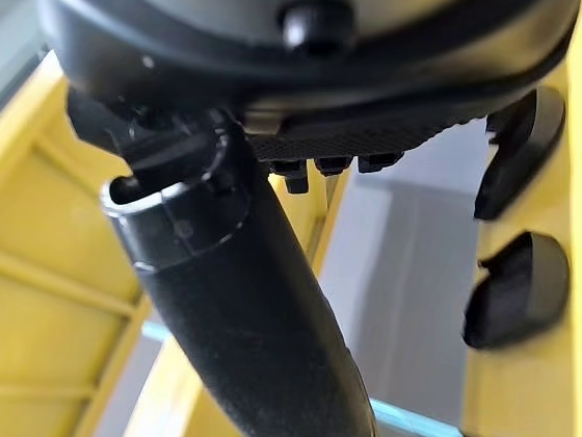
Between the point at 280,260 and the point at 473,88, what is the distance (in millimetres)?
48

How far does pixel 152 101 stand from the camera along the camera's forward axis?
2.16 inches

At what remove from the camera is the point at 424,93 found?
0.056m

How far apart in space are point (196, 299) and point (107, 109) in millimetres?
38

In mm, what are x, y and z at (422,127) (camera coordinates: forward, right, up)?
(67, 27, 19)

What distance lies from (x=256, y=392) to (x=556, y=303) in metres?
0.379

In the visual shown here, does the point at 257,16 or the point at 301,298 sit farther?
the point at 301,298

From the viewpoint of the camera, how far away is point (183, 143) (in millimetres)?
57

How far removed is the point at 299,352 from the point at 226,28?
61 mm

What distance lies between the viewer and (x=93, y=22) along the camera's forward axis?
0.151ft

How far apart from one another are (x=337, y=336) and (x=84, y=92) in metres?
0.071

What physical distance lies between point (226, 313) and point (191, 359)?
0.052ft

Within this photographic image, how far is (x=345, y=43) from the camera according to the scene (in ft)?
0.158

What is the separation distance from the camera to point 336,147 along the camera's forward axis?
80 millimetres

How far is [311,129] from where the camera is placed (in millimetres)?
65

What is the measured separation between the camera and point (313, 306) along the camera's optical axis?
2.76 inches

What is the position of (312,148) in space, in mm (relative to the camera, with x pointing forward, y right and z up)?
(83, 5, 18)

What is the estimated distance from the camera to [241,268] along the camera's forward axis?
0.061 m

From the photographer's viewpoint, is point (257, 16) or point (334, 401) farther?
point (334, 401)

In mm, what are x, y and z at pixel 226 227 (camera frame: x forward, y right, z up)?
(58, -12, -2)

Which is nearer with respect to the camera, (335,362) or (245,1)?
(245,1)
